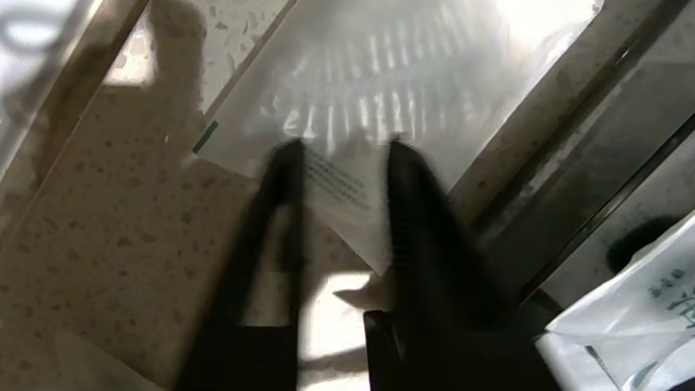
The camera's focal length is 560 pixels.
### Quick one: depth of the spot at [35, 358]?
18.0 centimetres

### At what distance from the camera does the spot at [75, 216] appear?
16.8 centimetres

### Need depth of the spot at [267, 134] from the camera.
16.2 centimetres

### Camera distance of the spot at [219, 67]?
15.9 centimetres

